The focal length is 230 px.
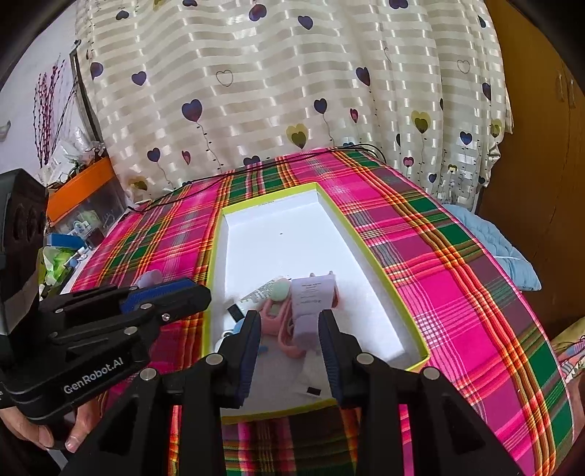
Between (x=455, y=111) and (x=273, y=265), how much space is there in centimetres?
77.8

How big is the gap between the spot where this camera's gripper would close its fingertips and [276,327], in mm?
48

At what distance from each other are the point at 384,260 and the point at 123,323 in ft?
0.764

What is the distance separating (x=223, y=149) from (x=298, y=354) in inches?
23.21

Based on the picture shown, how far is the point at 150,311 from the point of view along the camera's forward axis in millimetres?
102

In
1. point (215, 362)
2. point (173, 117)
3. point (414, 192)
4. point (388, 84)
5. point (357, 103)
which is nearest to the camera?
point (215, 362)

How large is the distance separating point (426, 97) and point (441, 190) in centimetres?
36.8

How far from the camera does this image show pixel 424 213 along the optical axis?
0.269 meters

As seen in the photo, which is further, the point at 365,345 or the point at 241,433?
the point at 365,345

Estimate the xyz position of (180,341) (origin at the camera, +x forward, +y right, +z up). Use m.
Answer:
(0.200, -0.113, -0.086)

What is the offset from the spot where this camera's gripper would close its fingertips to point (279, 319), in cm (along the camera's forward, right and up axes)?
(4.3, -1.0, -1.2)

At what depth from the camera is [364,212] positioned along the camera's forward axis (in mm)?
298

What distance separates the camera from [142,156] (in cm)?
52.3

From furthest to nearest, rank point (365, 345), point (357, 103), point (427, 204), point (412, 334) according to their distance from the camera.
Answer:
point (357, 103) > point (427, 204) > point (365, 345) > point (412, 334)

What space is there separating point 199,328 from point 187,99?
1.923 ft

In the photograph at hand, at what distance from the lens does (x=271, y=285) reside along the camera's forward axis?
0.210 m

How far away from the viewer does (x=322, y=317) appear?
0.113m

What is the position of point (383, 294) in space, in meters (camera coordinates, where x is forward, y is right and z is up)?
(0.178, 0.079, -0.032)

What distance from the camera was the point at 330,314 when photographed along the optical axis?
0.112 metres

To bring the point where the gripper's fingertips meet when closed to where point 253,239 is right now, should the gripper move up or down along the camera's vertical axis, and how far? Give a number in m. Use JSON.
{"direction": "up", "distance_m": 0.060}

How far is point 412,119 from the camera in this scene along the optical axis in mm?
527

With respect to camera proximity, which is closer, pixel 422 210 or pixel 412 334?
pixel 412 334

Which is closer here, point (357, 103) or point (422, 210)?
point (422, 210)

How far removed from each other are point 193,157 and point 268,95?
28.3 centimetres

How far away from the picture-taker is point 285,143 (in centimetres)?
58.0

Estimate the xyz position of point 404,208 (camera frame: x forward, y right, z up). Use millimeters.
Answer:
(287, 164, 70)

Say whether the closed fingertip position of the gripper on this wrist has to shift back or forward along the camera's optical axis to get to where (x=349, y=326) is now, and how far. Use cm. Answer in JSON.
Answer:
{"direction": "forward", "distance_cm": 4.9}
